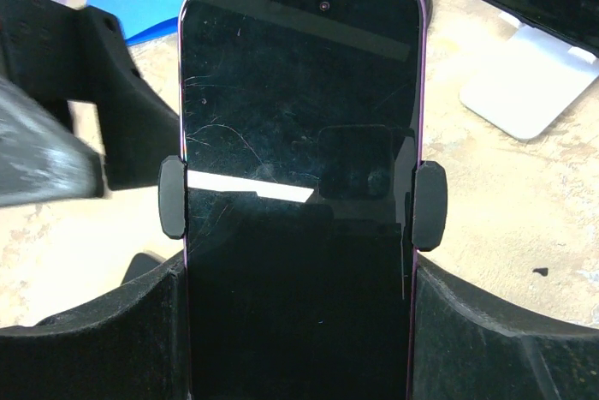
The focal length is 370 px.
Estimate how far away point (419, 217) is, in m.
0.10
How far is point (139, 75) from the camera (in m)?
0.21
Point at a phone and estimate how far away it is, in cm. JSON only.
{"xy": [302, 68], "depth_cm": 10.4}
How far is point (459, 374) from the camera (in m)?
0.08
